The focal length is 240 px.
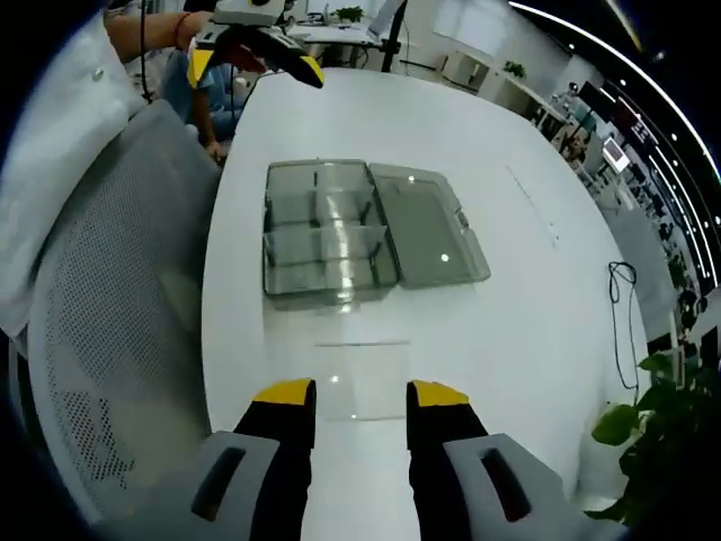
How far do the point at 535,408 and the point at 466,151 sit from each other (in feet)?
1.561

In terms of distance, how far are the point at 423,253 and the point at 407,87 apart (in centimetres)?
63.4

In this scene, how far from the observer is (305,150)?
324mm

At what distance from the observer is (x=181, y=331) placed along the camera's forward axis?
0.605ft

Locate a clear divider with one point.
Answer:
(361, 377)

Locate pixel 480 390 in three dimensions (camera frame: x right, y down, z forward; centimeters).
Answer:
(12.8, 12.3, 21.2)

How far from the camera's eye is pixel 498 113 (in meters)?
0.656

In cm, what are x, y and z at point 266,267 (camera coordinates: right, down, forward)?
(-7.8, -0.7, 18.5)

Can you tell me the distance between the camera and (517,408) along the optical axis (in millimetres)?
206

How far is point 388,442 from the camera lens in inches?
7.04

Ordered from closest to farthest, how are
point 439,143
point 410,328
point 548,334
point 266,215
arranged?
point 266,215 → point 410,328 → point 548,334 → point 439,143

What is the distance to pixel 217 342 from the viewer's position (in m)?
0.191

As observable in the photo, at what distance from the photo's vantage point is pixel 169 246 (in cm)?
19.8

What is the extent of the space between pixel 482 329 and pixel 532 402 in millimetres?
128

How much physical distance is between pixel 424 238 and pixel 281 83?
57.5 cm

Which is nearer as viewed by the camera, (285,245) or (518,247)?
(285,245)

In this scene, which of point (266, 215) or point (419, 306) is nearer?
point (266, 215)

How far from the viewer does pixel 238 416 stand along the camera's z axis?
0.166 m
